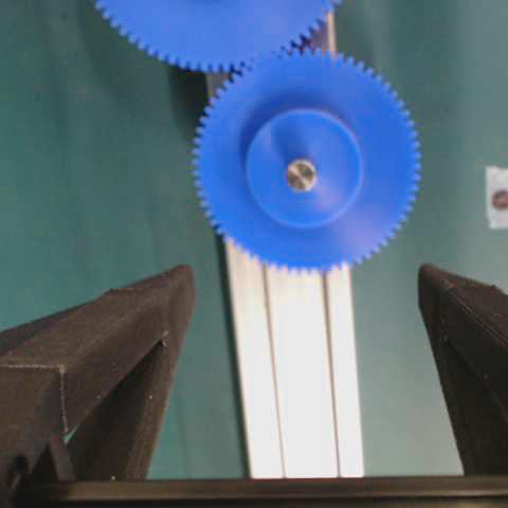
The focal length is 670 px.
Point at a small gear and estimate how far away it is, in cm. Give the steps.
Pixel: (307, 148)
Endpoints: (195, 161), (418, 161)
Size in the image = 418 - 195 = 223 px
Physical size ≈ 10.0 cm
Depth = focal length * physical size / size in the image = 670 * 10.0 / 223 = 30.0 cm
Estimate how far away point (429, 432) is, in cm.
39.3
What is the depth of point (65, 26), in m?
0.342
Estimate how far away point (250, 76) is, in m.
0.292
